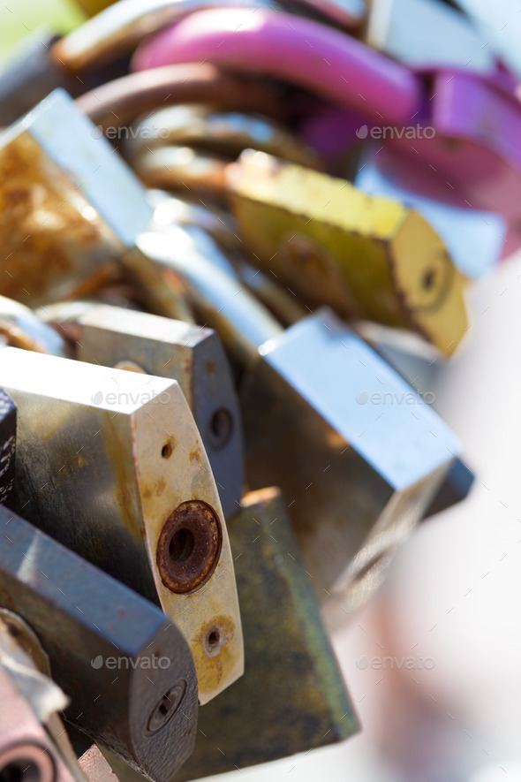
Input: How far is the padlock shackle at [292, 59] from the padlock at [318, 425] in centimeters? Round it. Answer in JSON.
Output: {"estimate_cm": 7}
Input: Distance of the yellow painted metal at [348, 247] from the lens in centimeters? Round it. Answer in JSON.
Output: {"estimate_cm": 20}
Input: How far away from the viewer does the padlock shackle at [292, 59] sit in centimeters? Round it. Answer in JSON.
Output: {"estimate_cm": 22}
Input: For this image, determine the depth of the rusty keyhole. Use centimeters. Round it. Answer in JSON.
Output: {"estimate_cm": 15}
